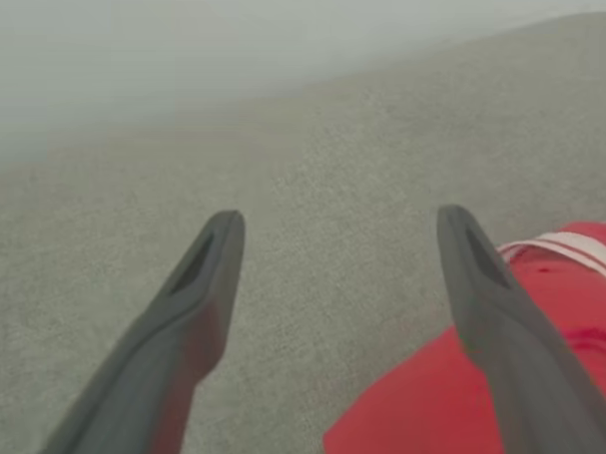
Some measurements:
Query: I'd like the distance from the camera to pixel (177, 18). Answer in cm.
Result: 47.7 cm, roughly.
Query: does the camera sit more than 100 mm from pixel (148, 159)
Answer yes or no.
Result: yes
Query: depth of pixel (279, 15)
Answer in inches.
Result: Estimated at 20.3 in.
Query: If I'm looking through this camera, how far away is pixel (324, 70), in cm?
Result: Somewhere near 59.6 cm.
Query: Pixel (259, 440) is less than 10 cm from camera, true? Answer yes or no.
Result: no
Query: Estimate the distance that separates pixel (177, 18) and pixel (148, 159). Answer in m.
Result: Estimated: 0.210 m.
